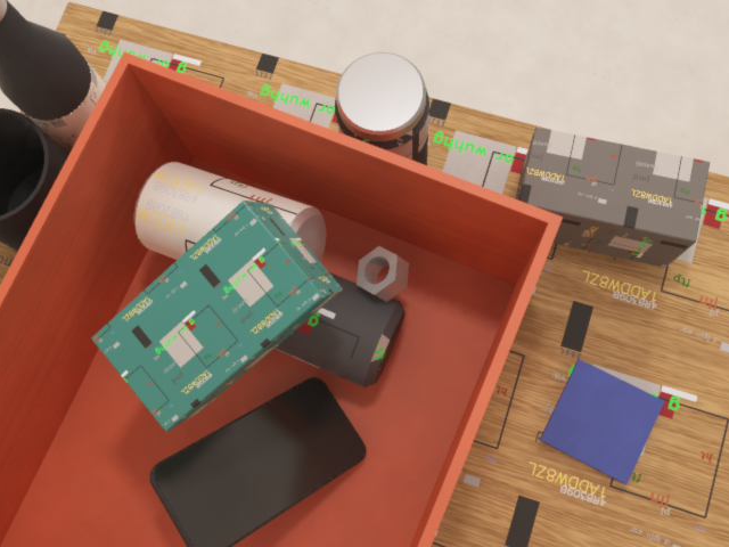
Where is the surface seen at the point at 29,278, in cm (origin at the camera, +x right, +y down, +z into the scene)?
(-21.4, 0.3, 52.4)

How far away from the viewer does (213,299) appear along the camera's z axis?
47.1 centimetres

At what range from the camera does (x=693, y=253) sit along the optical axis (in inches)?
25.94

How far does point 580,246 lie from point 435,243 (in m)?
0.12

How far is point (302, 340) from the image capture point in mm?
596

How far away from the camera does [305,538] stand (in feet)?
2.04

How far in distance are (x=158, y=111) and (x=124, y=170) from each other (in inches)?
2.05

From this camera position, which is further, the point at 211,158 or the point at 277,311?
the point at 211,158

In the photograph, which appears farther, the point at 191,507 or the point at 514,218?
the point at 191,507

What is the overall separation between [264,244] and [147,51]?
0.35 meters

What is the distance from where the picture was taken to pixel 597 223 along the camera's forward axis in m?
0.60

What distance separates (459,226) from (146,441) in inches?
11.66

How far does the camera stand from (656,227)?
1.931 ft

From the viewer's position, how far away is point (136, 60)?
1.766ft

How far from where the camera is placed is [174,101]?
1.888 feet

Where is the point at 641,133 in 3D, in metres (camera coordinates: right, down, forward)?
(0.477, -0.240, 1.451)
